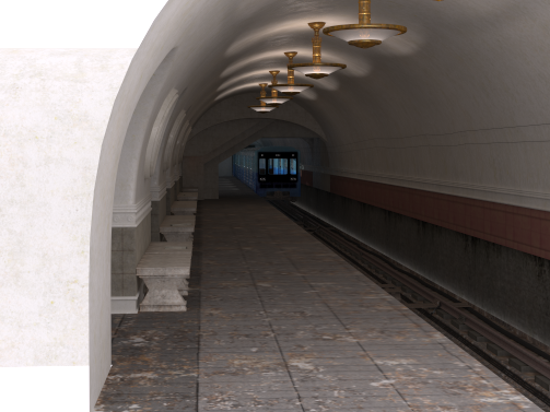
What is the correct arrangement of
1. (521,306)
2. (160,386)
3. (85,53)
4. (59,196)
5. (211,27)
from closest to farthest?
(160,386)
(59,196)
(85,53)
(211,27)
(521,306)

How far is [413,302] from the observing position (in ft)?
61.1

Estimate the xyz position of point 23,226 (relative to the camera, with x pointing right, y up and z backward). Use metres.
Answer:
(-2.13, -0.18, -8.23)

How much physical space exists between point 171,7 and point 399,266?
17834 mm

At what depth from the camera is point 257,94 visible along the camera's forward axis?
1397 inches

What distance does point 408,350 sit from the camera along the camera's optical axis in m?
8.95

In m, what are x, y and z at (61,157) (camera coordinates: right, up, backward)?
(-1.82, 0.41, -8.26)

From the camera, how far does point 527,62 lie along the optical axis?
12503mm

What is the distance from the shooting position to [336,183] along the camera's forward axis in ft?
115

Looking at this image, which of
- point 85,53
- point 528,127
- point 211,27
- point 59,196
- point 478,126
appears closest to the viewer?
point 59,196

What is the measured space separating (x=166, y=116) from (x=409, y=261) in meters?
12.3

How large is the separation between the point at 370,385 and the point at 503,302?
899 centimetres

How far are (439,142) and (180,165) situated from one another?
55.6 ft

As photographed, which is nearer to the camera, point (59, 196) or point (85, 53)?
point (59, 196)

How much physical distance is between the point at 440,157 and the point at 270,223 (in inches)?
254

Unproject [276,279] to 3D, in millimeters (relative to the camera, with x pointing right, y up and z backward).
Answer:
(15, -1040, -13914)

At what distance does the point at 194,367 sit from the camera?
325 inches

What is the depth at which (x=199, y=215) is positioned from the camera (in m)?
27.9

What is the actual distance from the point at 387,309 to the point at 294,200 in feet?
118

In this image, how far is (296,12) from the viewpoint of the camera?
1471 cm

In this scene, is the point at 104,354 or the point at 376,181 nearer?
the point at 104,354

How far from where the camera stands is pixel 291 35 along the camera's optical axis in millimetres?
17921

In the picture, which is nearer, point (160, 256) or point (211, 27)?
point (211, 27)
